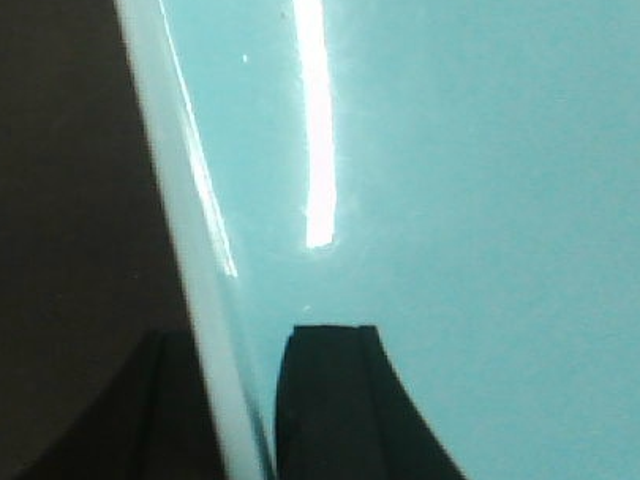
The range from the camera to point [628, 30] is 21.9 centimetres.
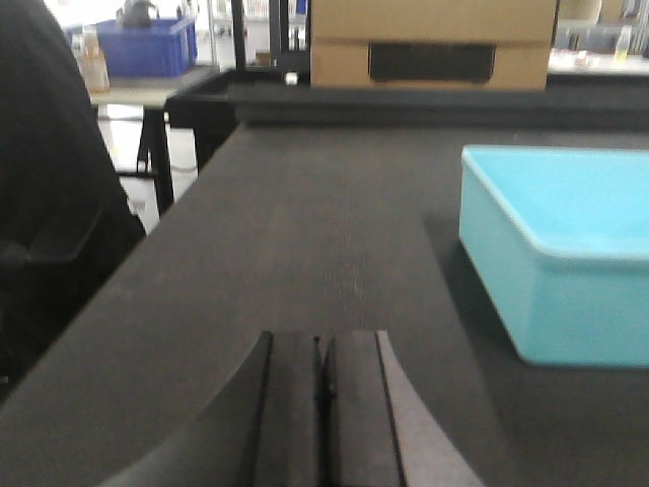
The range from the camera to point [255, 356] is 9.9 centimetres.
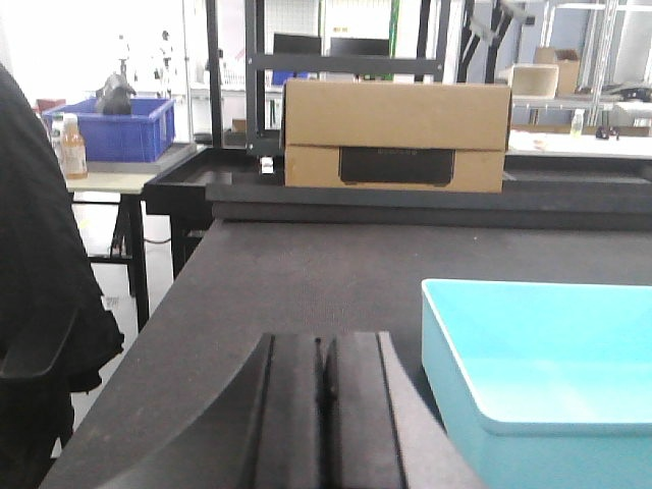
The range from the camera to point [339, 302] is 74.4 centimetres.
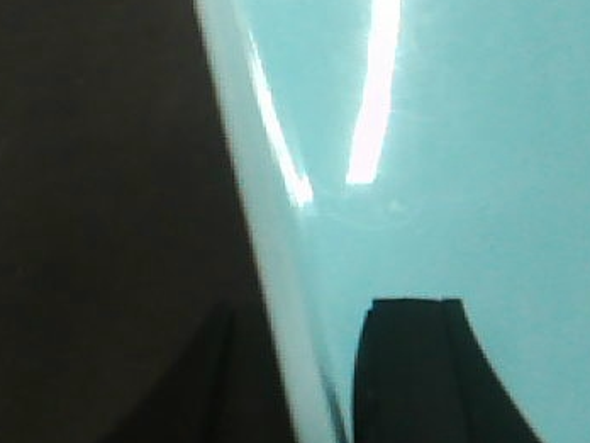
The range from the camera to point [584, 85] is 20.3 centimetres.
